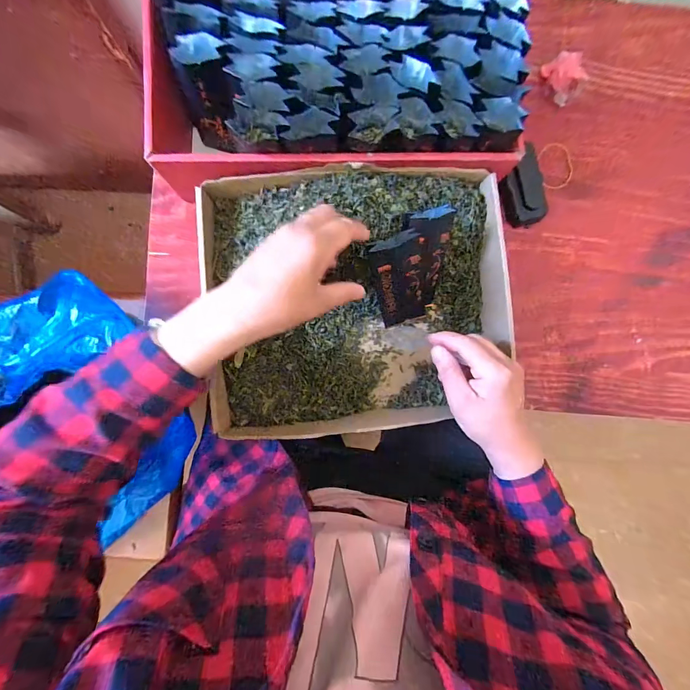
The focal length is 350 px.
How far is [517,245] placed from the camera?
1.662ft

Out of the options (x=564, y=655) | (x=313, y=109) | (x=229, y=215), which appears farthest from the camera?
(x=229, y=215)

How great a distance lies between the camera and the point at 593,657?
0.716 feet

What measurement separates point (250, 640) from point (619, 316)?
54.9cm

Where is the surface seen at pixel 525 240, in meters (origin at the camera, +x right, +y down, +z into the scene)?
(0.256, -0.148, 0.502)

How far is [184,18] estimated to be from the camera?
34.3cm

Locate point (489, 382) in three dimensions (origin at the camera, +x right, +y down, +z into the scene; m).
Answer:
(0.133, 0.035, 0.327)

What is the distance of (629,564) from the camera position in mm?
1185

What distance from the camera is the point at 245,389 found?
15.87 inches

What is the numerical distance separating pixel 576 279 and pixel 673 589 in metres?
1.252

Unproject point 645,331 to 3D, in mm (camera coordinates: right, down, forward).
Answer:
(412, -19, 486)

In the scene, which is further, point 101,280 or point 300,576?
point 101,280

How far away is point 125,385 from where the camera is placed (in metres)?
0.245

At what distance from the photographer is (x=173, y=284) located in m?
0.461

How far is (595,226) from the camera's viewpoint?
488 mm

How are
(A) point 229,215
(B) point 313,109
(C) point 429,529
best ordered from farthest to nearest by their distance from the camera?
1. (A) point 229,215
2. (B) point 313,109
3. (C) point 429,529

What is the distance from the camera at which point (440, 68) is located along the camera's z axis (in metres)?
0.345

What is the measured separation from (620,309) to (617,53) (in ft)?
1.310

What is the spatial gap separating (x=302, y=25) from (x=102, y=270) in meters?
1.152

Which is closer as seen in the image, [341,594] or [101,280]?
[341,594]

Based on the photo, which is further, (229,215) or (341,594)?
(229,215)

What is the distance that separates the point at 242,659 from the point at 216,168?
41.9cm

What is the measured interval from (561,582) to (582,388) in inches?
9.84
